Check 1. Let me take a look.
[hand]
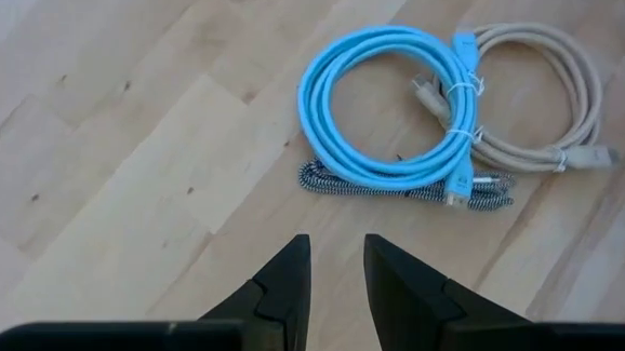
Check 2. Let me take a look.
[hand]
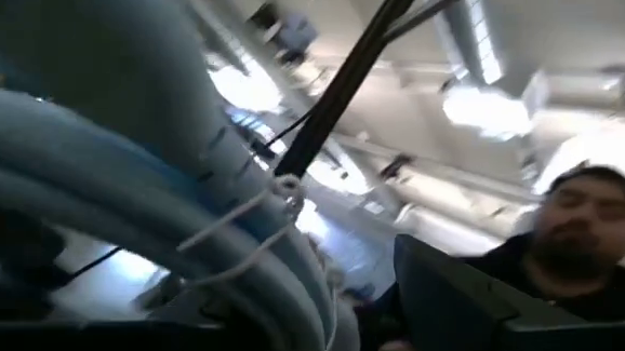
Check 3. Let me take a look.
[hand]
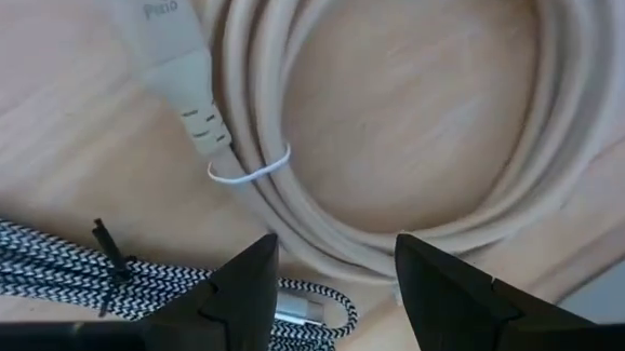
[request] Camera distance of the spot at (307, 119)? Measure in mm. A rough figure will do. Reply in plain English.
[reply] 113 mm, roughly.
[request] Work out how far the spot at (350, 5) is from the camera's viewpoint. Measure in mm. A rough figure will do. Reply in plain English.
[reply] It's roughly 104 mm from the lens.
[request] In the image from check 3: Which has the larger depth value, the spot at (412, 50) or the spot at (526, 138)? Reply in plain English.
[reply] It would be the spot at (526, 138).
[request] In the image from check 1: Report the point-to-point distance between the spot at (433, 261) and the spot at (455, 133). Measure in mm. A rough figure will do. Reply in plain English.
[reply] approx 103 mm
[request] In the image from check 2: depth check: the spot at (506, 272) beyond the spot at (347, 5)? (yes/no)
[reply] no
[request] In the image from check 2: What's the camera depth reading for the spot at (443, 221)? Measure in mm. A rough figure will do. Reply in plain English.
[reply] 3327 mm from the camera.
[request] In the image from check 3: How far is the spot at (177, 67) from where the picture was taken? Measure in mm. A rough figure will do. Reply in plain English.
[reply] Around 89 mm.
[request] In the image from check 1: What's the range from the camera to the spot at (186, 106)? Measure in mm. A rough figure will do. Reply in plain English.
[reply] 283 mm.
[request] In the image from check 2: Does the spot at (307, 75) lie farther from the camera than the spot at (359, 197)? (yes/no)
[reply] no
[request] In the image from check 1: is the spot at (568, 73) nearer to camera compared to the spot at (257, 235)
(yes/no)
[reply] no
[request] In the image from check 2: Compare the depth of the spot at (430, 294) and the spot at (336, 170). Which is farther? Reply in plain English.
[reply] My answer is the spot at (336, 170).
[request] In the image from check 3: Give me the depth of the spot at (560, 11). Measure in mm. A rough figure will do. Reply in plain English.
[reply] The spot at (560, 11) sits about 121 mm away.
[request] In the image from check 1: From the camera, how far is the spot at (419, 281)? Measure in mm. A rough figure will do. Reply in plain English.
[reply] 73 mm, roughly.
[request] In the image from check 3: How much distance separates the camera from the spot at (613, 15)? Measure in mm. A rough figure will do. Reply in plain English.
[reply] Approximately 115 mm.
